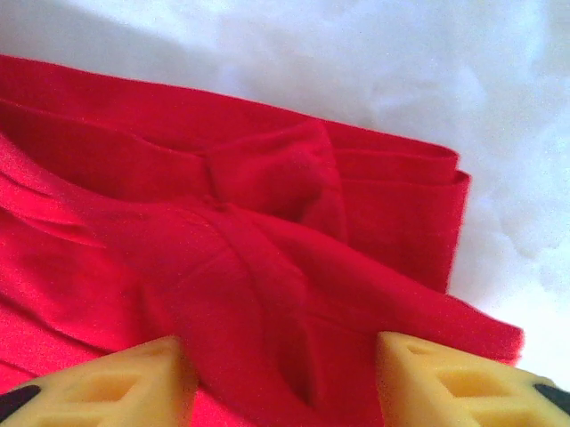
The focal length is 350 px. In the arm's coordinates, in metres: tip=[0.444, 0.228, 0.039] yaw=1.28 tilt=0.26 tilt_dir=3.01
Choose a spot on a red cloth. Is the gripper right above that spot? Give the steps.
Red cloth: at (273, 236)
Spot straight below the gripper: (287, 344)
Gap right in the picture ≈ -0.004 m
Gap up in the picture ≈ 0.029 m
Picture right, in the arm's axes = (cos(yaw), sin(yaw)) = (cos(1.28), sin(1.28)) = (0.287, 0.958)
Picture up, in the arm's axes = (-sin(yaw), cos(yaw)) = (-0.958, 0.287)
Move = gap right * picture right + gap up * picture up = -0.004 * (0.287, 0.958) + 0.029 * (-0.958, 0.287) = (-0.029, 0.004) m
Target = tip + move = (0.444, 0.228) + (-0.029, 0.004) = (0.415, 0.232) m
Distance to move = sqrt((-0.029)^2 + 0.004^2) = 0.029 m
Lined up (within 0.02 m)? 0.029 >= 0.02, so no
